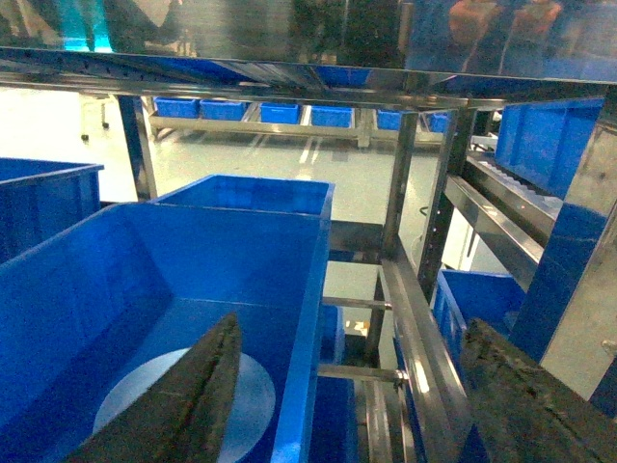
what is distance of the pale tray at column 246, row 391 to the camera
(in centimetres)
~45.2 cm.

Relative to the hand, does the pale tray at column 246, row 391 fall on the left or right?
Left.

Before grasping, in my camera's picture, do I need to go up or down to point straight at the pale tray at column 246, row 391?
Down.

